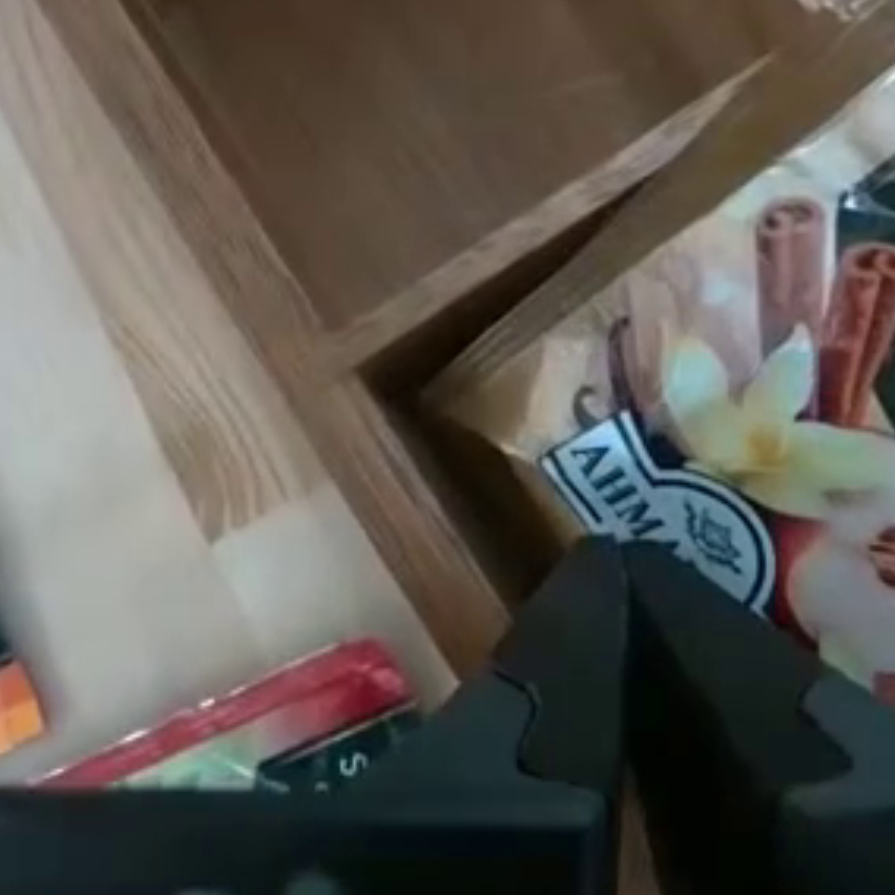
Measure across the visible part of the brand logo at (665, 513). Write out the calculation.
Actual size ≈ 2.5 cm
Opposite edges: (567, 440), (774, 595)
Size in the image = sqrt((774 - 567)^2 + (595 - 440)^2) = 259 px
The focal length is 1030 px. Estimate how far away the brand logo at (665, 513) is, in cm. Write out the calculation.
Distance from the camera = focal length * actual size / size in the image = 1030 * 2.5 / 259 = 9.9 cm
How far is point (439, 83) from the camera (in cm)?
15.7
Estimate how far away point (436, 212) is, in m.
0.155
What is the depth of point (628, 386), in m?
0.101
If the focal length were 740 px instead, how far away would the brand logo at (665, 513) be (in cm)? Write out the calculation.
Distance from the camera = focal length * actual size / size in the image = 740 * 2.5 / 259 = 7.1 cm
